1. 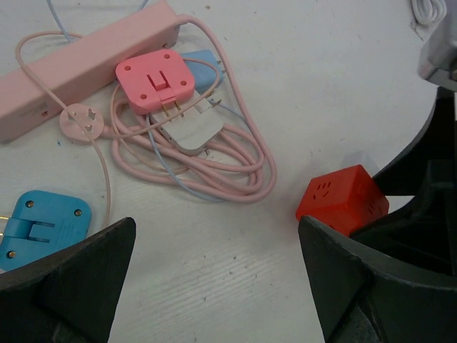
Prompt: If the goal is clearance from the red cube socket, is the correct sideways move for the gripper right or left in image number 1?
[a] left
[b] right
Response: [a] left

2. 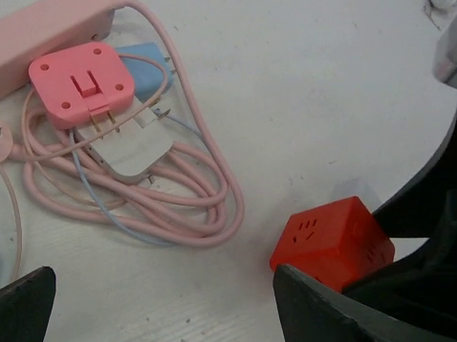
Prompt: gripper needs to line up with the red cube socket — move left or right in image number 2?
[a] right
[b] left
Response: [a] right

